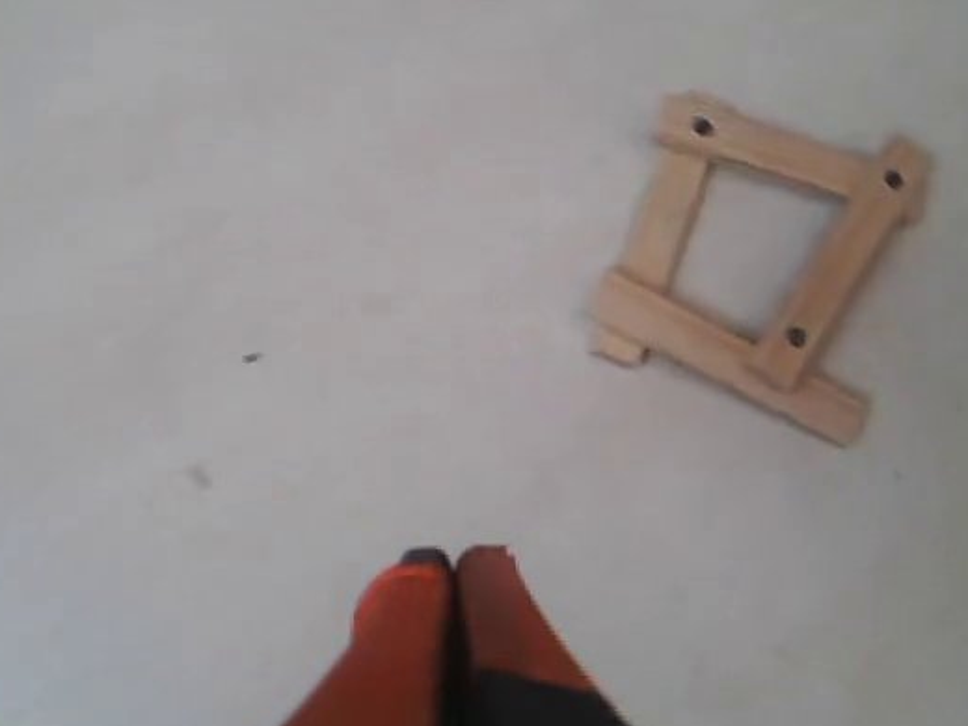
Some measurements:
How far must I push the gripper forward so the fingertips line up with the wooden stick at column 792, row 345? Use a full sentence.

The approach-axis offset between the TCP and the wooden stick at column 792, row 345 is 8.2 in.

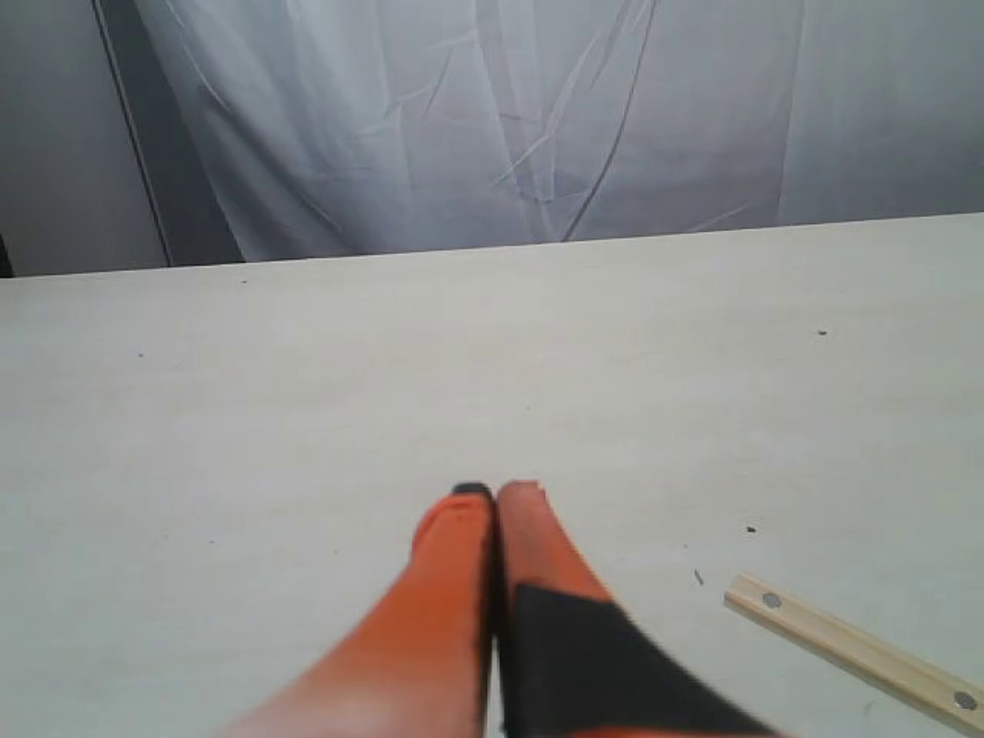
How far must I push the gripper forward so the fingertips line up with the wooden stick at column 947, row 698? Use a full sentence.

The approach-axis offset between the TCP and the wooden stick at column 947, row 698 is 5.0 in.

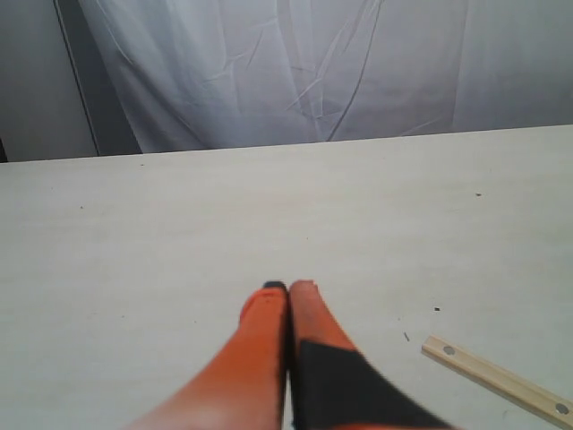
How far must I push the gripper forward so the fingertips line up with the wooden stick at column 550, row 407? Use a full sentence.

The approach-axis offset between the TCP and the wooden stick at column 550, row 407 is 5.0 in.

